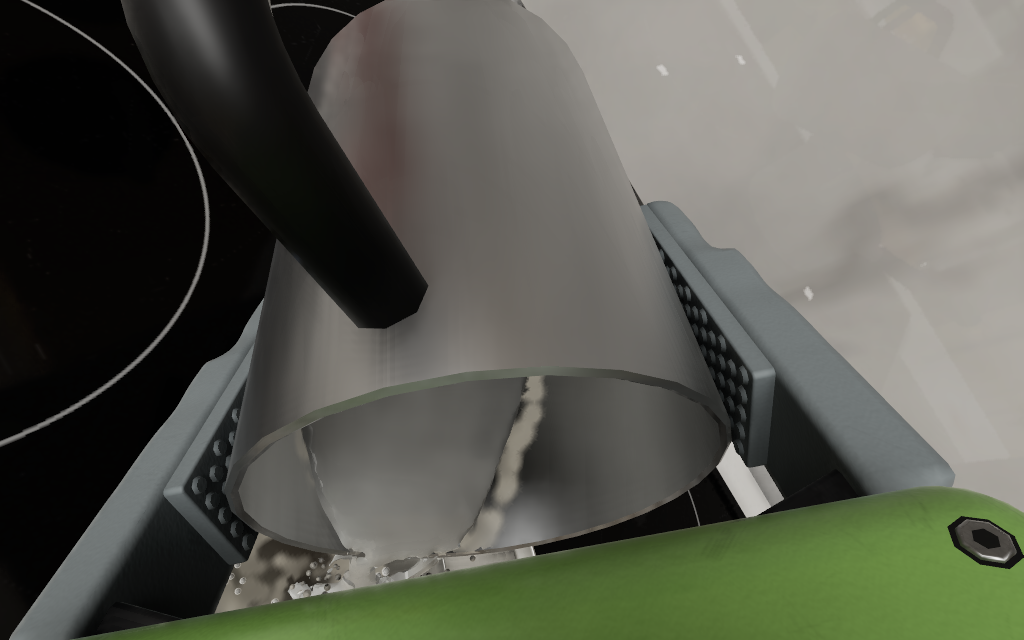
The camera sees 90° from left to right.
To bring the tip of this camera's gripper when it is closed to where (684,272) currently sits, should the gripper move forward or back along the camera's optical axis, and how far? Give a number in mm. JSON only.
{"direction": "back", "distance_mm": 42}

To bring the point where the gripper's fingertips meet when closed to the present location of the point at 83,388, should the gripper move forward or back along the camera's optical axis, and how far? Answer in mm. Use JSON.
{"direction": "forward", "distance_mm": 43}

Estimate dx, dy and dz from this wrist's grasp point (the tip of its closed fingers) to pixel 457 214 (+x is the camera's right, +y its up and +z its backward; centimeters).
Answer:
(0.2, 0.4, 6.6)

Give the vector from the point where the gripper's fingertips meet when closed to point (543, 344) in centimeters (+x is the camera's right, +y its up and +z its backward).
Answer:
(1.5, -1.6, 8.0)

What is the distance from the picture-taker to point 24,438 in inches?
6.89

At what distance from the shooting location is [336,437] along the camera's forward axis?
122mm

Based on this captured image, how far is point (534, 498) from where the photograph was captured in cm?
14.0

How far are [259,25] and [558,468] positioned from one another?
0.407ft

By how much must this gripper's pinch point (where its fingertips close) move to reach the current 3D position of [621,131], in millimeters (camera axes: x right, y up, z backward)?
(88, 121, -216)

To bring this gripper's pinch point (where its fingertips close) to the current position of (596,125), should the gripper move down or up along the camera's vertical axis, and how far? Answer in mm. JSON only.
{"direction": "up", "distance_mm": 33}

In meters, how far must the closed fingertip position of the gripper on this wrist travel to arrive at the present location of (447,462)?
0.052

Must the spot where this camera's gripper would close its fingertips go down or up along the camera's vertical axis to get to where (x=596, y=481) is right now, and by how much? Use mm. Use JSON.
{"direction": "down", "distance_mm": 55}

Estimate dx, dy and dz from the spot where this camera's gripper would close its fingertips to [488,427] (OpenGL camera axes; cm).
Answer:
(0.4, -4.4, -0.2)

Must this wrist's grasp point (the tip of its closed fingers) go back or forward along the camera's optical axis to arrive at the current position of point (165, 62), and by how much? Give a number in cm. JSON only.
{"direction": "back", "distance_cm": 10.4}

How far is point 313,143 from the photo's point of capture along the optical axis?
4.9 centimetres

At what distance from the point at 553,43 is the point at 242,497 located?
0.127 meters

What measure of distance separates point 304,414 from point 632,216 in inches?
2.72

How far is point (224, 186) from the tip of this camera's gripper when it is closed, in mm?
169

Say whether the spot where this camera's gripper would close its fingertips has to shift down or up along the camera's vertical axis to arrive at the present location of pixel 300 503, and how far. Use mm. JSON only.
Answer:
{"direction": "down", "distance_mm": 53}

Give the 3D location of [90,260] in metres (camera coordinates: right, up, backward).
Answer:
(-0.168, 0.024, -0.204)
